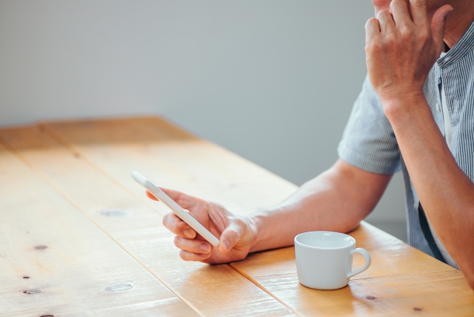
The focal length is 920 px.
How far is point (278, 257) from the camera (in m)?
1.288
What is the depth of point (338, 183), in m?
1.465
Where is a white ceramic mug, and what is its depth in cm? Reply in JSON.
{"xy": [326, 259], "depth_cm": 114.6}
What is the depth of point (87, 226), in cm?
139.6
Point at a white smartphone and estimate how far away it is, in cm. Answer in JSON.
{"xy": [175, 208], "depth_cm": 118.6}
